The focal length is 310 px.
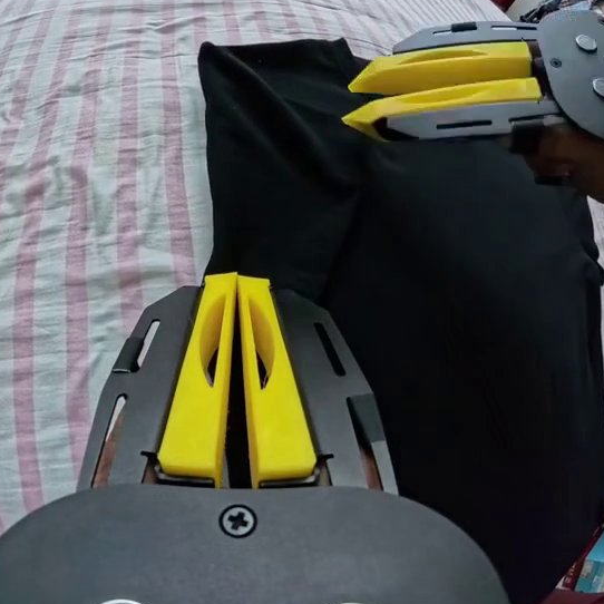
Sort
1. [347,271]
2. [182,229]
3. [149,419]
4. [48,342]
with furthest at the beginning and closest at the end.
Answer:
[347,271] > [182,229] > [48,342] > [149,419]

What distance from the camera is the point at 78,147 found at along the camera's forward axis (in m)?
0.175

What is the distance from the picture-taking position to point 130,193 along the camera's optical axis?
184mm

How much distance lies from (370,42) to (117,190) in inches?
14.05

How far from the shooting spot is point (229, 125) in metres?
0.209

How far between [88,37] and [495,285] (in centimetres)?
46.4

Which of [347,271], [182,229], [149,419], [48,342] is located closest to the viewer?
[149,419]

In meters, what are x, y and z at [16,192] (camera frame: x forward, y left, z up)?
(0.151, 0.198, 0.077)

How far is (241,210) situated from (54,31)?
0.305m

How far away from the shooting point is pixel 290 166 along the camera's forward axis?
0.220m

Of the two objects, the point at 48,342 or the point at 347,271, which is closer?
the point at 48,342

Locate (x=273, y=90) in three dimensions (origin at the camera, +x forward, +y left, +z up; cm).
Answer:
(21.8, 1.5, 16.8)

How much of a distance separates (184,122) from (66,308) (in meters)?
0.167

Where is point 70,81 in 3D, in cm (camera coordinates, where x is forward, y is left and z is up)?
(18.2, 19.2, 19.5)

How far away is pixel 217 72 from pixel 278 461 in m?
0.279

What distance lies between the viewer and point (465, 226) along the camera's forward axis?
27.0 cm

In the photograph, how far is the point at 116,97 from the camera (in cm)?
19.5

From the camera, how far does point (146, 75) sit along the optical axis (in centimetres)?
20.9

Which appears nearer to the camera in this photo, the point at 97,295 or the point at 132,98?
the point at 97,295

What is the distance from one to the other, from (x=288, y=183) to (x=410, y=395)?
170 millimetres

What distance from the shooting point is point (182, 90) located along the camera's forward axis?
0.217m

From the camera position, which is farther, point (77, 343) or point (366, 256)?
point (366, 256)

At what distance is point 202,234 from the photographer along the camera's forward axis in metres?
0.196
